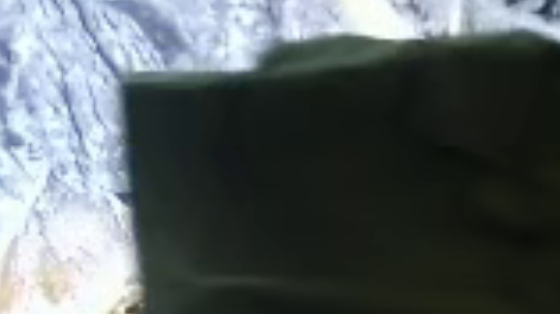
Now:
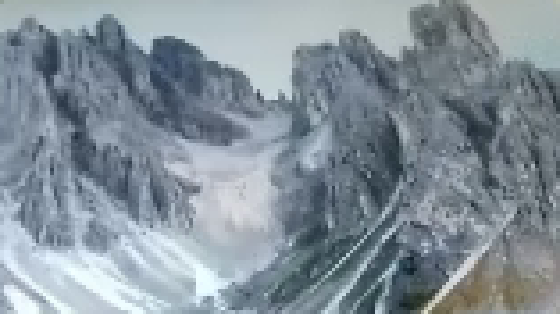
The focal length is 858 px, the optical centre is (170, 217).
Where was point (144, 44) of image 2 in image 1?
out of view
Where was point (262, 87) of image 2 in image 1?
out of view
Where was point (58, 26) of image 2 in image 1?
out of view
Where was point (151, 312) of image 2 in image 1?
out of view
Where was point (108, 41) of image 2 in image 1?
out of view
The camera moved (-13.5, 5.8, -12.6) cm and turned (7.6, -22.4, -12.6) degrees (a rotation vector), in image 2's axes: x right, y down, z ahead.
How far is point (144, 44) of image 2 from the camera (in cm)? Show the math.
In image 1: out of view, so can't triangulate
Depth ~ 86.7 cm
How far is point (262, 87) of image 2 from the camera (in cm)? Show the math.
In image 1: out of view, so can't triangulate
Depth ~ 82.3 cm
